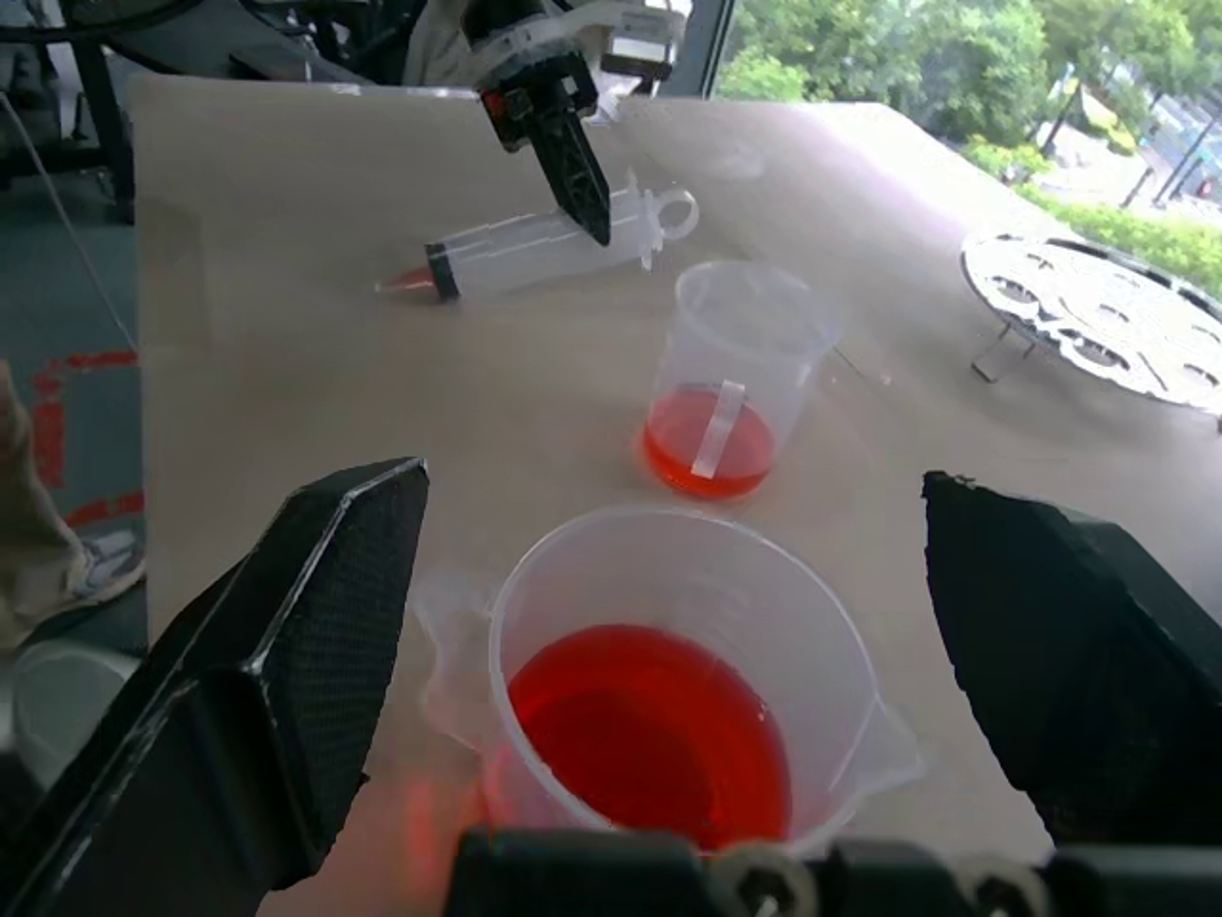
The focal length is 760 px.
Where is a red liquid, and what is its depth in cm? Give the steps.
Position in the image: (676, 425)
Opposite edges: (648, 420), (767, 470)
Span in pixels = sqrt((767 - 648)^2 + (470 - 420)^2) = 129 px
True span ≈ 5.8 cm
Depth = focal length * true span / span in pixels = 760 * 5.8 / 129 = 34.2 cm
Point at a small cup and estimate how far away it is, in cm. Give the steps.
Position in the image: (739, 354)
Opposite edges: (663, 364), (804, 396)
Span in pixels = sqrt((804 - 663)^2 + (396 - 364)^2) = 145 px
True span ≈ 6.1 cm
Depth = focal length * true span / span in pixels = 760 * 6.1 / 145 = 32.0 cm
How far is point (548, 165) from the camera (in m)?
0.387
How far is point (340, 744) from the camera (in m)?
0.073
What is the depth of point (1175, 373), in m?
0.471
